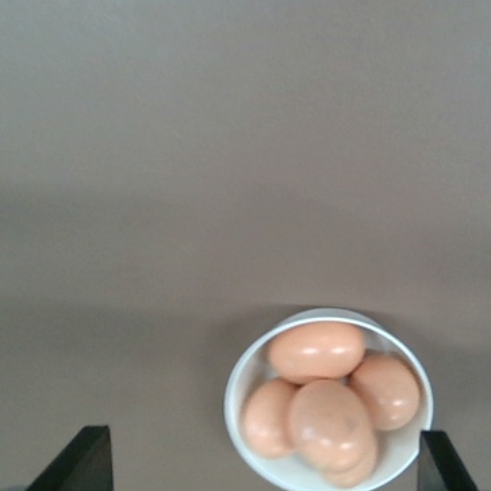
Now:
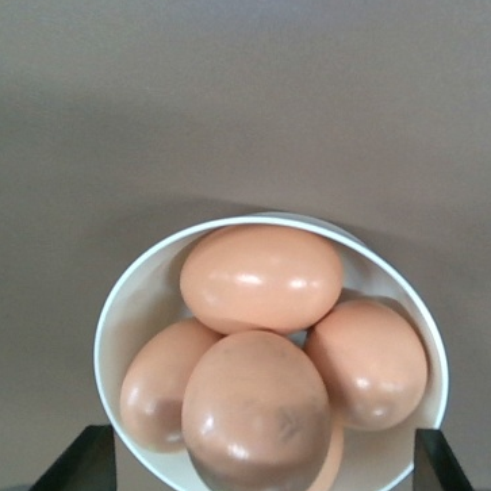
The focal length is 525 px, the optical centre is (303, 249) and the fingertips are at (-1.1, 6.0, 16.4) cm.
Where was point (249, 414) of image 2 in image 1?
[327, 424]
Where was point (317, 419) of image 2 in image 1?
[363, 423]
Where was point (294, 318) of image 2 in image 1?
[339, 370]
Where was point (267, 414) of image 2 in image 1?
[337, 422]
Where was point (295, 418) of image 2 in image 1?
[352, 423]
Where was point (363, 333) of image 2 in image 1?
[380, 374]
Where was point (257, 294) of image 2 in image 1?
[316, 358]
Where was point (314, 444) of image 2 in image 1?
[364, 436]
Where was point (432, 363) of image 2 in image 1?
[422, 387]
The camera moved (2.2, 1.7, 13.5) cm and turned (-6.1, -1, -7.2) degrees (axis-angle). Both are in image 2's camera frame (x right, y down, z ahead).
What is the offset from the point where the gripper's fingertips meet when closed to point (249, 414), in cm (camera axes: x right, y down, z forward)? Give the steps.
In image 1: (327, 424)
Lens distortion: small
Corrected for the turn = (327, 424) rotated by (6.1, 1, 7.2) degrees = (317, 366)
Shift in x = 317 - 249 = 68 px
Pixels from centre = 317 - 303 = 14 px
Depth = (focal length · move right - pixels from centre · move ahead) / shift = (525 · 2.2 - 14 · 13.5) / 68 = (1155 - 189) / 68 = 966 / 68 = 14.2 cm
Right of the camera = (x - centre x) · depth / focal length = (249 - 303) · 14.2 / 525 = -1.5 cm
Down from the camera = (y - centre y) · depth / focal length = (414 - 249) · 14.2 / 525 = 4.5 cm
Offset = (right, down, depth) - fingertips = (-1.5, 4.5, 14.2) - (-1.1, 6.0, 16.4) = (-0.4, -1.5, -2.2) cm
Between the fingers? maybe
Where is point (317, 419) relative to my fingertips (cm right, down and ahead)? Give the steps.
In image 1: (363, 423)
Lens distortion: small
Corrected for the turn = (363, 423) rotated by (6.1, 1, 7.2) degrees = (352, 370)
Shift in y = 370 - 419 = -49 px
Pixels from centre = 370 - 249 = 121 px
Depth = (focal length · move down - pixels from centre · move ahead) / shift = (525 · 1.7 - 121 · 13.5) / (-49) = (892.5 - 1633.5) / (-49) = -741 / (-49) = 15.1 cm
Right of the camera = (x - centre x) · depth / focal length = (317 - 303) · 15.1 / 525 = 0.4 cm
Down from the camera = (y - centre y) · depth / focal length = (419 - 249) · 15.1 / 525 = 4.9 cm
Offset = (right, down, depth) - fingertips = (0.4, 4.9, 15.1) - (-1.1, 6.0, 16.4) = (1.5, -1.1, -1.3) cm
Between the fingers? maybe
